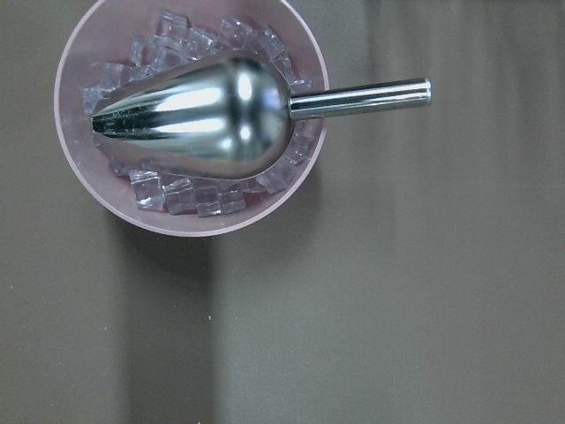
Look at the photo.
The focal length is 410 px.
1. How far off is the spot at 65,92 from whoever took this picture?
around 29.9 centimeters
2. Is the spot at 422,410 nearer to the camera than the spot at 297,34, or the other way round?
the spot at 297,34
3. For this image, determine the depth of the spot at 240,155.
around 29.3 centimeters
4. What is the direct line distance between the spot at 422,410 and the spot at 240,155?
around 29.8 centimeters
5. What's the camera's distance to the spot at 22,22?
around 39.1 centimeters
